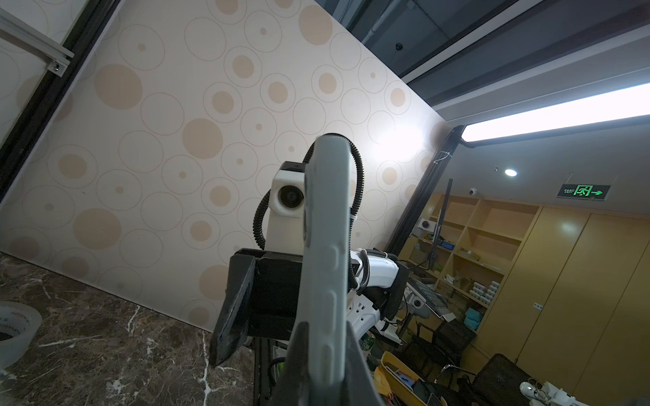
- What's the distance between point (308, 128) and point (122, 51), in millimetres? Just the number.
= 506
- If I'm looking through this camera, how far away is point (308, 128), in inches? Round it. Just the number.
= 28
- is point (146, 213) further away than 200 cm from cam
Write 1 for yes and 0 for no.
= 0
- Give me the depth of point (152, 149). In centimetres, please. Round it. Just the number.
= 62
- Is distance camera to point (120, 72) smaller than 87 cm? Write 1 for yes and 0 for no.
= 1
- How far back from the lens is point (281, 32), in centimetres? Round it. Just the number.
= 67
